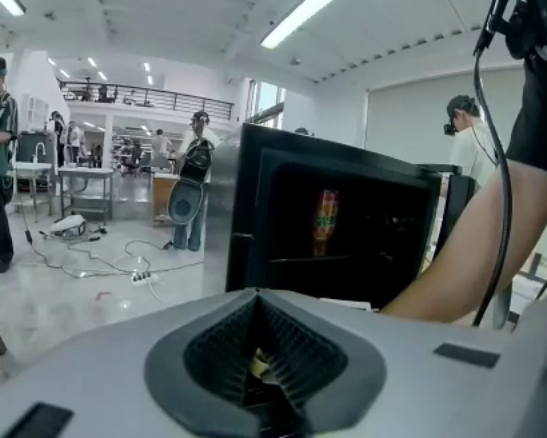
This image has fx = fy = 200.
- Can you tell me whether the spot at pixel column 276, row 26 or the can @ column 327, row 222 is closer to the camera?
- The can @ column 327, row 222
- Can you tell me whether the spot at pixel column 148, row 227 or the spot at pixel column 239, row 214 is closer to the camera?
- The spot at pixel column 239, row 214
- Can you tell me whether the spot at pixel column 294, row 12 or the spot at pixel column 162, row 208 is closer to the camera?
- The spot at pixel column 294, row 12
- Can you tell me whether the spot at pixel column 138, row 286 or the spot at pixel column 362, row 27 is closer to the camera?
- The spot at pixel column 138, row 286
